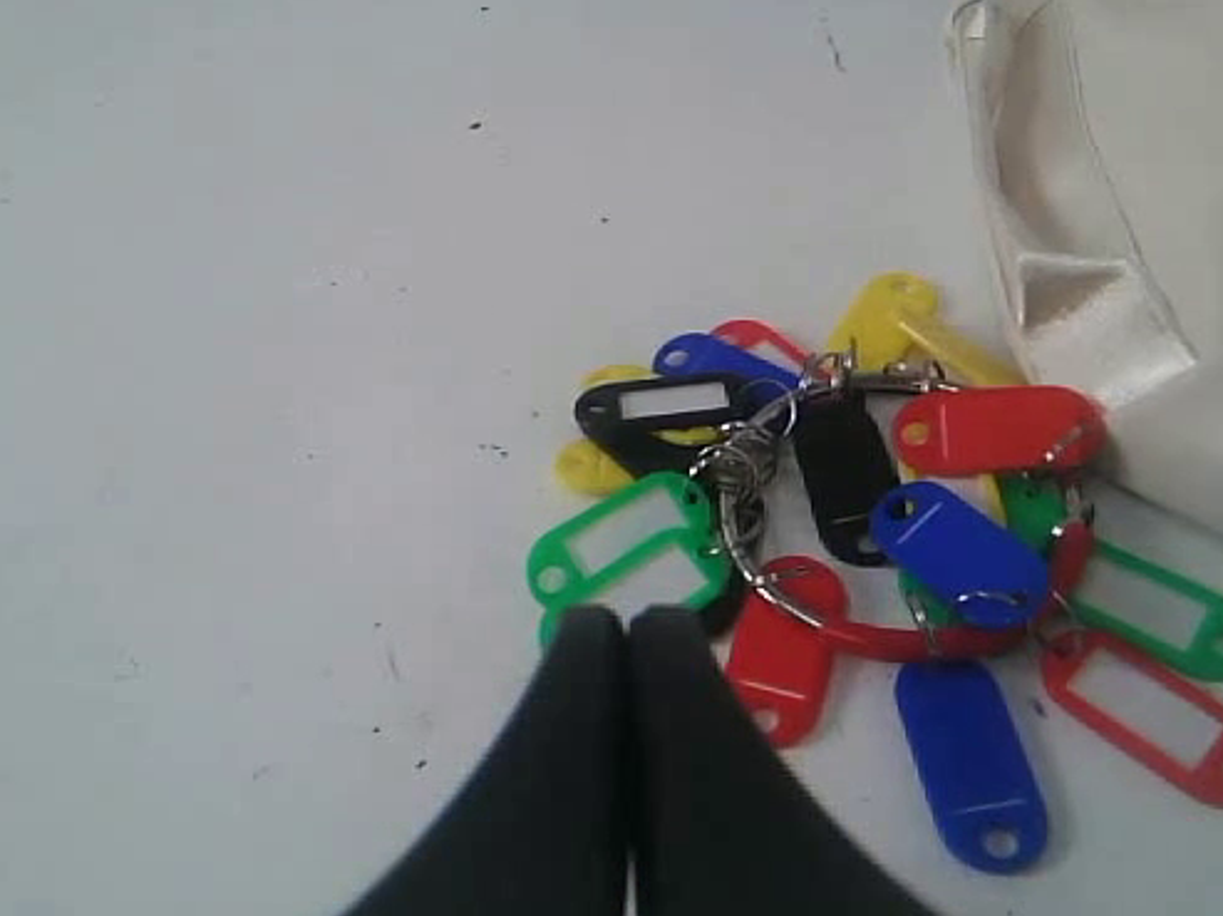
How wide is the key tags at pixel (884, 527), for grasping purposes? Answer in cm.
2.2
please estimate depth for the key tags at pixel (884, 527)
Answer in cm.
28.4
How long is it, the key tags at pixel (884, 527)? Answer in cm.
4.4
